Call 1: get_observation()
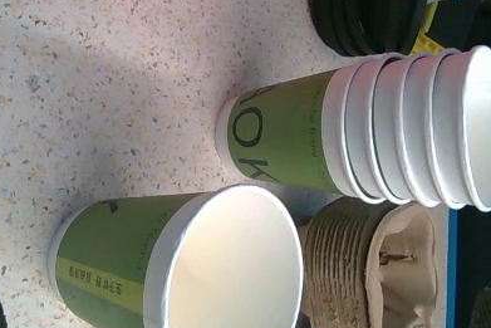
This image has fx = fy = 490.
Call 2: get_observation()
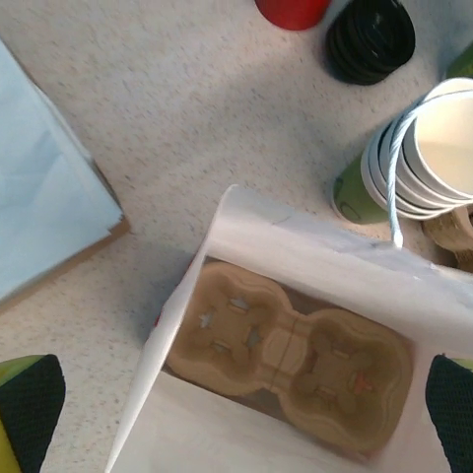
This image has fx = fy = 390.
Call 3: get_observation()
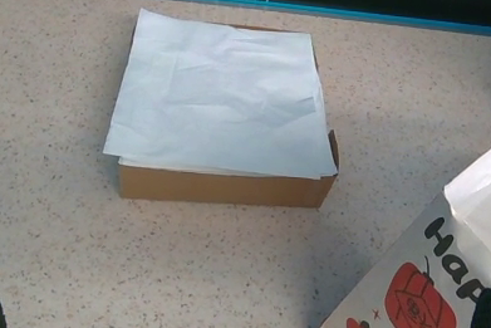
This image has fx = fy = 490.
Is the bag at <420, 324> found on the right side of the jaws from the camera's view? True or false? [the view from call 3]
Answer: True.
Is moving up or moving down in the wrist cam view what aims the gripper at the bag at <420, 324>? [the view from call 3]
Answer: Down, in the image.
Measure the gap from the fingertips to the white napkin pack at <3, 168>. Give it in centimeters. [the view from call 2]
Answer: I estimate 30.9cm.
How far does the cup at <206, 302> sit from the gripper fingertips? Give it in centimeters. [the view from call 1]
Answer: Close to 16.1cm.
